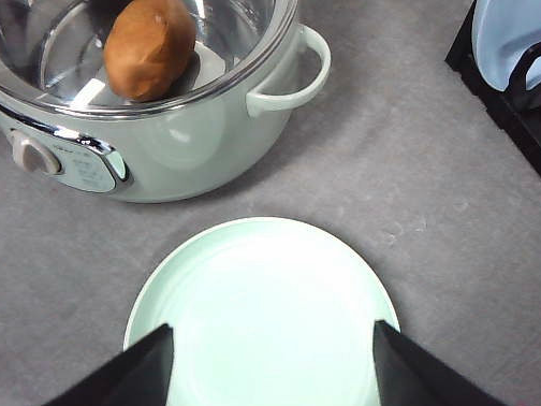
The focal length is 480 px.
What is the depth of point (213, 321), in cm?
37.9
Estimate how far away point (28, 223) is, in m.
0.413
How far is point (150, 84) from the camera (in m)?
0.375
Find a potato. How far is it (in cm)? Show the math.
Position in the image: (148, 46)
Edge pixels: (111, 28), (189, 67)
Apparent size = √((189 − 111)² + (67 − 28)²) = 87 px
Physical size ≈ 6.7 cm
Distance = focal length × physical size / apparent size = 480 × 6.7 / 87 = 37.0 cm
